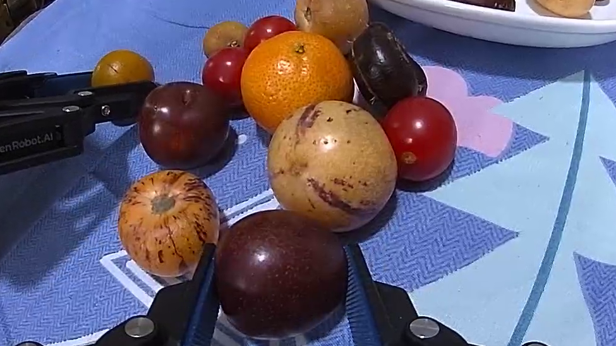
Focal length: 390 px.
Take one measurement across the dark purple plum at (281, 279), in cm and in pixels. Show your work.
Real size ≈ 3.6 cm
Edge pixels: (270, 210), (291, 334)
Apparent size = √((291 - 270)² + (334 - 210)²) = 126 px
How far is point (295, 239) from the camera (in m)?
0.103
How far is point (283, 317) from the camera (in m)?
0.100
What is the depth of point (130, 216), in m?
0.129
